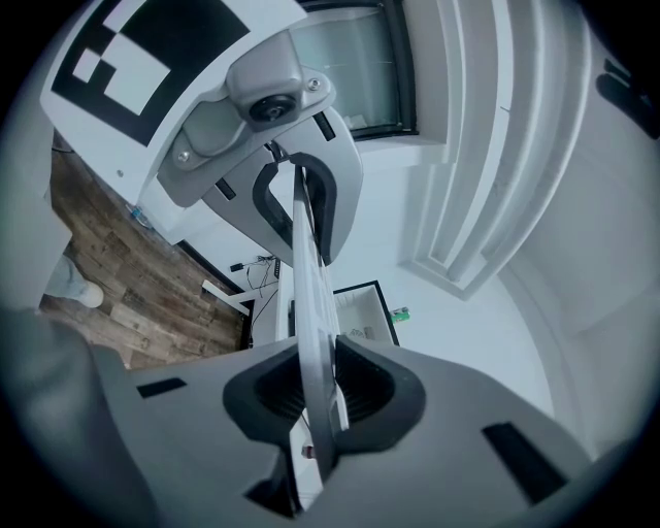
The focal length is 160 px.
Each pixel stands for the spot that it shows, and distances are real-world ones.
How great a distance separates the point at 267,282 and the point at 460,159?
1583mm

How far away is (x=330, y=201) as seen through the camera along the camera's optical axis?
95 millimetres

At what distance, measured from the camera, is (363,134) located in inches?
30.17

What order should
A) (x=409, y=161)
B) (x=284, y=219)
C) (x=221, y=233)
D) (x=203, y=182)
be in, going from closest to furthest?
(x=203, y=182) → (x=284, y=219) → (x=409, y=161) → (x=221, y=233)

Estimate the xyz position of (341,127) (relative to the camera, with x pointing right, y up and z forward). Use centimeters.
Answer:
(0.6, 7.2, 6.8)

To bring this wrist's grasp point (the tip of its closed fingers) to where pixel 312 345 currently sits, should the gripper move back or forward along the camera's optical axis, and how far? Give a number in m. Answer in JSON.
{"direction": "back", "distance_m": 0.037}

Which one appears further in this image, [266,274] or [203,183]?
[266,274]

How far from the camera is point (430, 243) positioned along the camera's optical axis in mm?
1276

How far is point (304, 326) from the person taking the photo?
76mm

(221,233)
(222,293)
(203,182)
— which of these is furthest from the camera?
(222,293)

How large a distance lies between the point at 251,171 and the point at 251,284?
1.33m

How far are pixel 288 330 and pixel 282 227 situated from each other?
0.72 metres

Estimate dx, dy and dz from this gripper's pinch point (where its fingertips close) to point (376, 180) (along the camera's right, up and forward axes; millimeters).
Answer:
(260, 492, 671)

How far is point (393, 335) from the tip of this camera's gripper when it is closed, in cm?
60.2

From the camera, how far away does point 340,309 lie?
34.58 inches

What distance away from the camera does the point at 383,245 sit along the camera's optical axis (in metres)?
1.19

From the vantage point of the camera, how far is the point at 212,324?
99.9 centimetres

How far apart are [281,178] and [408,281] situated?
1.26m

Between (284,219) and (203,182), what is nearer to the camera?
(203,182)

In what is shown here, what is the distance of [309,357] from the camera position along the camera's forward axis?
0.07 meters

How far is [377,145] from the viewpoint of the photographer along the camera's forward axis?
66.9 cm

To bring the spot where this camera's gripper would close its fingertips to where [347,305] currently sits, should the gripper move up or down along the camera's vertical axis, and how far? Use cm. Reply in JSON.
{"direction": "down", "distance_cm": 19.6}

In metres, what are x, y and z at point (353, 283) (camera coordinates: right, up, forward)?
(0.198, -0.191, 1.347)

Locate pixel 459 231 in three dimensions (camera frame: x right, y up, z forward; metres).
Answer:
(1.017, 0.235, 1.014)

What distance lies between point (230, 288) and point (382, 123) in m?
1.71

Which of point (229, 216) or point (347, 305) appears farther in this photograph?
point (347, 305)

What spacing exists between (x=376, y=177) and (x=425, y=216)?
1.745 feet
